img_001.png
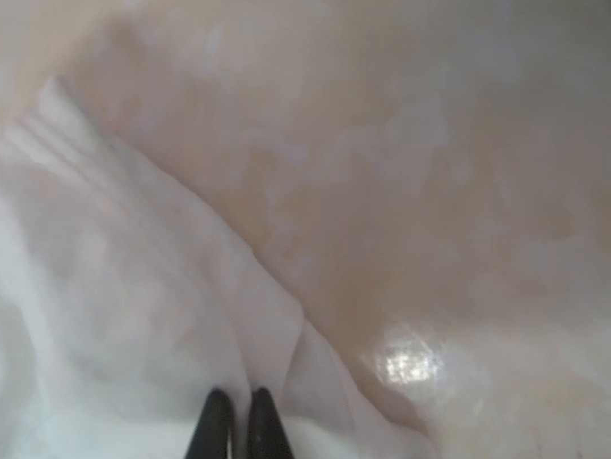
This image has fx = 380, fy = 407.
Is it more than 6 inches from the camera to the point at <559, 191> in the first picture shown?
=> no
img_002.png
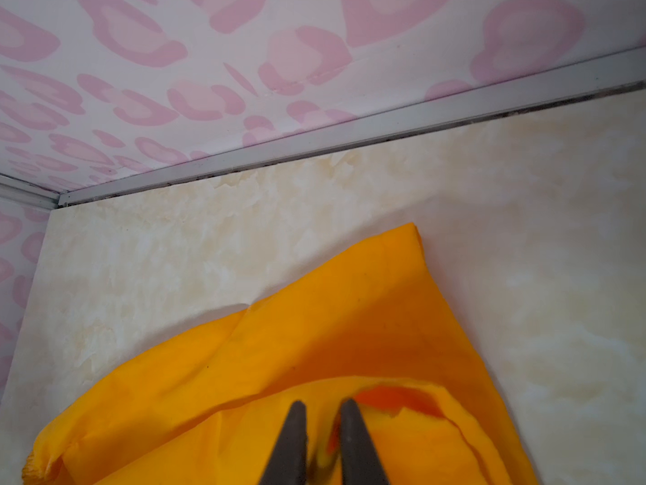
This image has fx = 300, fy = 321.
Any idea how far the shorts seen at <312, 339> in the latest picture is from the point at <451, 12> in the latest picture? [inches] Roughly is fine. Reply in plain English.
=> Around 8 inches.
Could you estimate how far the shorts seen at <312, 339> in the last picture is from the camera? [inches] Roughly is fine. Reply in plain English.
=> Estimated at 9 inches.
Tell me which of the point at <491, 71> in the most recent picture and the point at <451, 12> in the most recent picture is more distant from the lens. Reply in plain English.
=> I'd go with the point at <491, 71> in the most recent picture.
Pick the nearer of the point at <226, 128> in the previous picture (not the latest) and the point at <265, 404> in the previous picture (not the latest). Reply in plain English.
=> The nearer one is the point at <265, 404> in the previous picture (not the latest).
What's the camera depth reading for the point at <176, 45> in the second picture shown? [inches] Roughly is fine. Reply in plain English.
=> Approximately 8 inches.
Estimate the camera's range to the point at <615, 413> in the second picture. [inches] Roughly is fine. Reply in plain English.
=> Approximately 5 inches.
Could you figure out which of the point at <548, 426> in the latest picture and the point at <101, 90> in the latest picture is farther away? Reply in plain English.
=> The point at <101, 90> in the latest picture is deeper.
